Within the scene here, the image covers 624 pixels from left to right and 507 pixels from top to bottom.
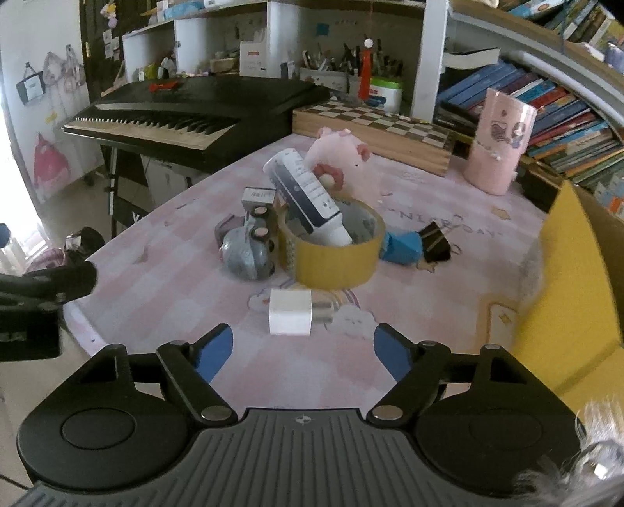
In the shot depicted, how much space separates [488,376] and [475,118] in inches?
24.68

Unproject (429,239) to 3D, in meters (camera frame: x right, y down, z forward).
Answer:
(0.129, -0.020, 0.272)

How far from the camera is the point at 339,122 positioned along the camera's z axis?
17.83 inches

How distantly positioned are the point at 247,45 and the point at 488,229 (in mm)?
794

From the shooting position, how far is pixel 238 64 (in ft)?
2.612

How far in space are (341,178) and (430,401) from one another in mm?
213

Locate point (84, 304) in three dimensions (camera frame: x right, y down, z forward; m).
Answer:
(-0.199, 0.042, 0.214)

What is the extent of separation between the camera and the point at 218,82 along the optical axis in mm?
659

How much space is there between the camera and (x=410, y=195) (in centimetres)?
36.1

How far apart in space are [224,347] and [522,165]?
60.3cm

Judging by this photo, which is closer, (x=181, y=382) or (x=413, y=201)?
(x=181, y=382)

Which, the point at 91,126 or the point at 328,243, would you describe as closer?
the point at 328,243

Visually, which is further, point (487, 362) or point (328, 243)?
point (328, 243)

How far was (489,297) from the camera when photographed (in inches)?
9.26

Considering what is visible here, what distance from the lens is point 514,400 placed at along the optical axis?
51 mm

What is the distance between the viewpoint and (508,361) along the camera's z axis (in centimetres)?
7.0

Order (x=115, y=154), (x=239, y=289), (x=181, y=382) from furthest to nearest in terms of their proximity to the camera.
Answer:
(x=115, y=154) > (x=239, y=289) > (x=181, y=382)

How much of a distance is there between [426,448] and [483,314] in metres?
0.226

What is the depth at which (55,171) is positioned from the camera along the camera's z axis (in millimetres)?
1627

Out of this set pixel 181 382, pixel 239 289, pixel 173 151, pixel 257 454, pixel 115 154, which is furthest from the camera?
pixel 115 154

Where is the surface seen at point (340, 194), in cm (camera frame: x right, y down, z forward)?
(3.6, -5.8, 25.5)

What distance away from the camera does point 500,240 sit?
11.92 inches

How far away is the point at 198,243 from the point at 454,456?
0.276 metres
